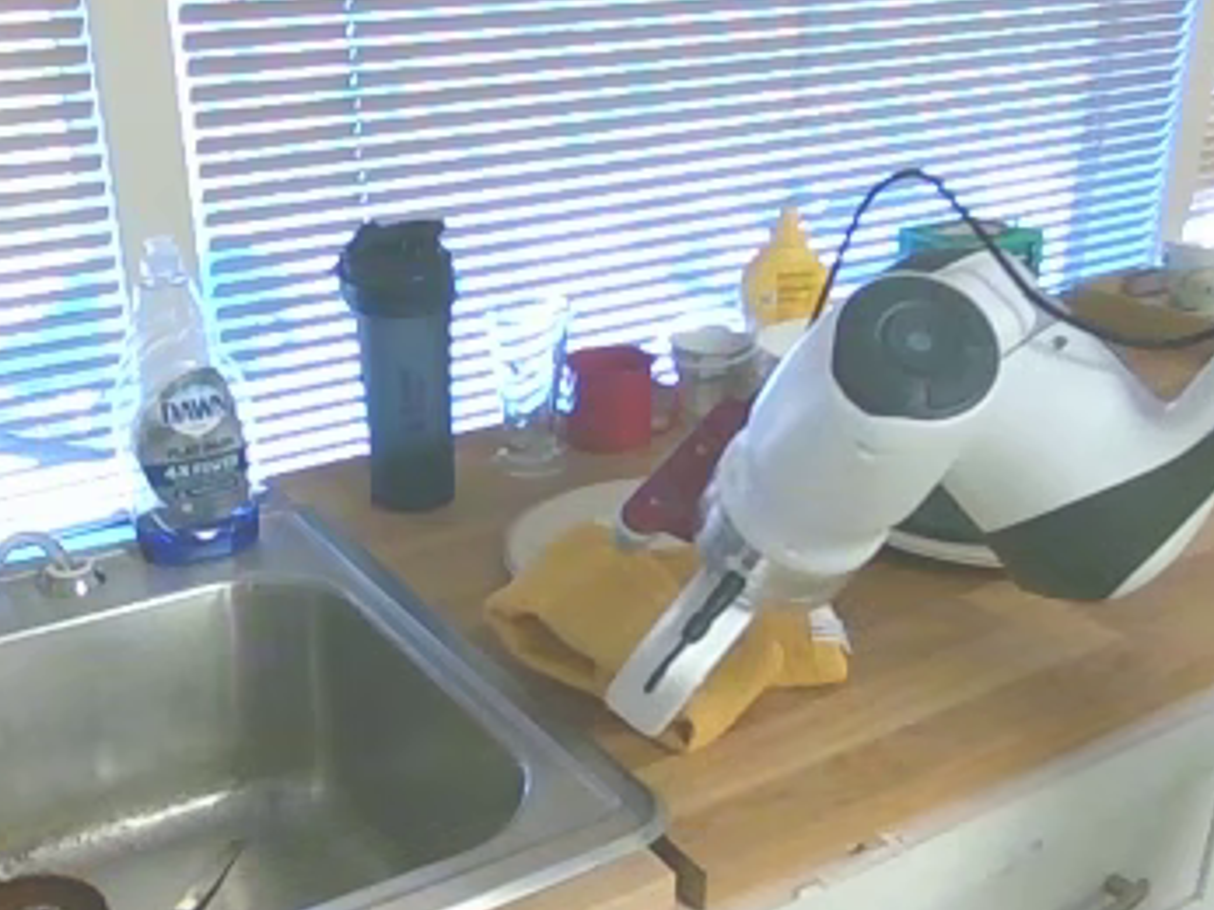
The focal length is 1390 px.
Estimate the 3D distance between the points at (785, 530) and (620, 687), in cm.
13.0
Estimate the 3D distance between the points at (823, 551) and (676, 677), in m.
0.098
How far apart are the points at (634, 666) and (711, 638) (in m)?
0.042
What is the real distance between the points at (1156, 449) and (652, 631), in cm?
24.1
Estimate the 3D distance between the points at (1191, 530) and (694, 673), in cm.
23.2
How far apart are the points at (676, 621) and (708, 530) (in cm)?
4.8
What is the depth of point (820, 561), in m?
0.653
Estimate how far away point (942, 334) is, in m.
0.572
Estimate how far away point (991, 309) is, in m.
0.601
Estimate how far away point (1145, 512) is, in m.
0.596
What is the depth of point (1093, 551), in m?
0.607
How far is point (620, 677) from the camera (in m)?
0.714
